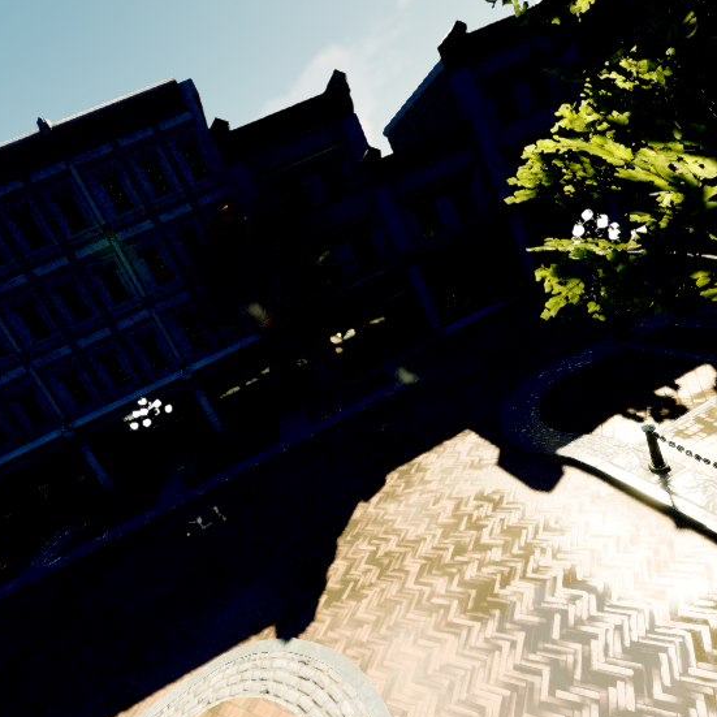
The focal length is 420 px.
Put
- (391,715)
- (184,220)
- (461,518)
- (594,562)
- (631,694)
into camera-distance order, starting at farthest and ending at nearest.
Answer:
(184,220) → (461,518) → (594,562) → (391,715) → (631,694)

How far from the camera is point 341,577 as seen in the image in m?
8.09

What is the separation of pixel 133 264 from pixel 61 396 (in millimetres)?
5956

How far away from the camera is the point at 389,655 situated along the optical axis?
20.5 feet

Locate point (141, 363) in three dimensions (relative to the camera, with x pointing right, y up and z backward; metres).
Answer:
(-8.89, -0.19, -16.64)

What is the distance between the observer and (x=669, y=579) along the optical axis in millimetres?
5666

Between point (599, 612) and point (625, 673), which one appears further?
point (599, 612)

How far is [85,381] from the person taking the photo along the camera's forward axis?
16217 millimetres

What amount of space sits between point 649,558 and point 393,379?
439 inches

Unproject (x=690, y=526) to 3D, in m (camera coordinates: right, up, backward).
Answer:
(4.73, -2.39, -6.22)

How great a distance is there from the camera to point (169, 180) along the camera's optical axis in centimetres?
1579

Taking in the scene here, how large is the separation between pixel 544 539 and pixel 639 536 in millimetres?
1313

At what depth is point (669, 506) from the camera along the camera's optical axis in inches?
255

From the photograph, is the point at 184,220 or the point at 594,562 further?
the point at 184,220

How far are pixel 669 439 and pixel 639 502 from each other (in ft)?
5.30

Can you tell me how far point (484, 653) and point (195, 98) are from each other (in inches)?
764

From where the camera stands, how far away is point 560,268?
21.6ft

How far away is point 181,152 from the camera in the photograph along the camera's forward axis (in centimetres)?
1574

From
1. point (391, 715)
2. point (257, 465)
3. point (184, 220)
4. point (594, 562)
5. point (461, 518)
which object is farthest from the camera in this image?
point (184, 220)

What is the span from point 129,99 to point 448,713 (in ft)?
61.9

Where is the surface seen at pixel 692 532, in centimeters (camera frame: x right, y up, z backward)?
(469, -244, -612)

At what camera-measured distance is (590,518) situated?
7.03 m

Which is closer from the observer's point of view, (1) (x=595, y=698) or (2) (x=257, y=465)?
(1) (x=595, y=698)
